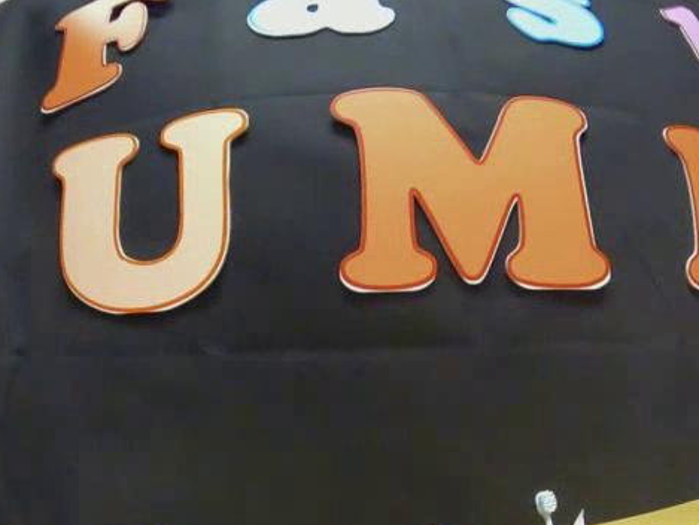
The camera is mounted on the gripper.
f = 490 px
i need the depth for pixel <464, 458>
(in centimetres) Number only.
55.2

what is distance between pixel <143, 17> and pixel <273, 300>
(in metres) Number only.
0.708

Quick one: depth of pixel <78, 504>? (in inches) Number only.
21.0

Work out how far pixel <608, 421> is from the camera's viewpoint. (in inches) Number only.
22.0

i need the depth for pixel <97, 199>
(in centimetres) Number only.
65.6

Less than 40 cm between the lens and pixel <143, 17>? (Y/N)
N

